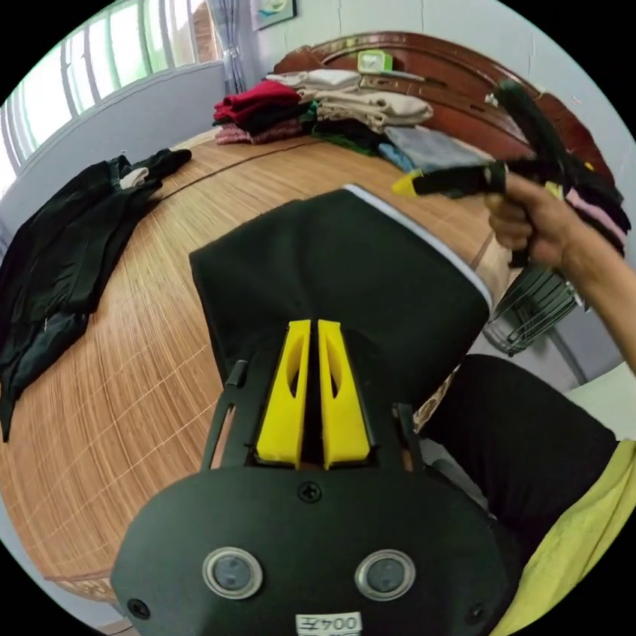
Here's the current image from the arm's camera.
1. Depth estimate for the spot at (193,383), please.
approximately 25.6 centimetres
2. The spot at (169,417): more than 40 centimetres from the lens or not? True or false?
false
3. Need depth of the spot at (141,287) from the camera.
approximately 35.1 centimetres
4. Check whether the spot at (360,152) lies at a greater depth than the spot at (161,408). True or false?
true
